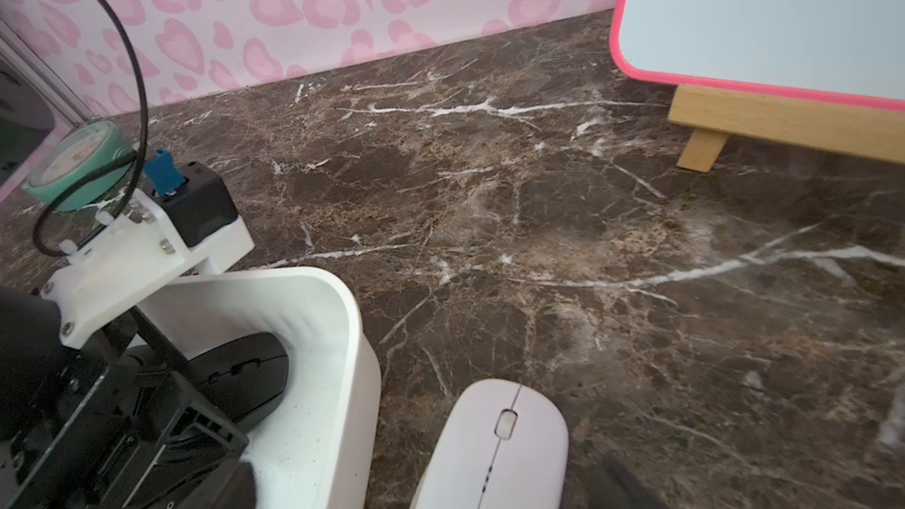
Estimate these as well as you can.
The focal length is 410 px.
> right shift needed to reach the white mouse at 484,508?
yes
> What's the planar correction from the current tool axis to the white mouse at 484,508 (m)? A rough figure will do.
0.03m right; 0.08m down
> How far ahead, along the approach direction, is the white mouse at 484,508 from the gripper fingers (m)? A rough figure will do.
approximately 0.05m
